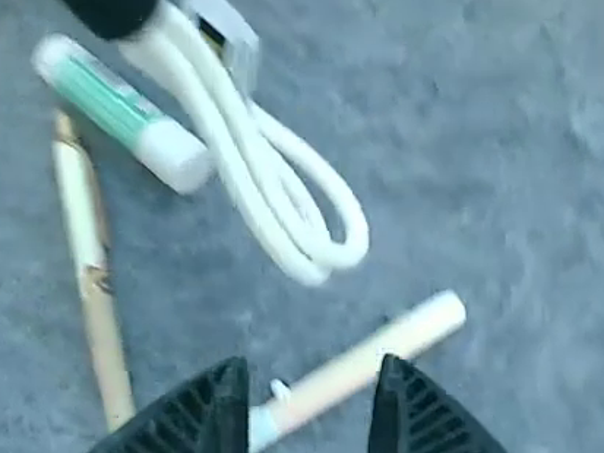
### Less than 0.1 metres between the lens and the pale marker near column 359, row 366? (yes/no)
No.

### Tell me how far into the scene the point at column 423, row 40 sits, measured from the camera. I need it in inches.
9.3 inches.

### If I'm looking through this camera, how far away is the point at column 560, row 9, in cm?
22.4 centimetres.

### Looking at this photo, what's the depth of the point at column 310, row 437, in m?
0.218 metres.

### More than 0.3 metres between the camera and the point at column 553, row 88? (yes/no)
No.

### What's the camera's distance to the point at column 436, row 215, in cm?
22.1 centimetres.

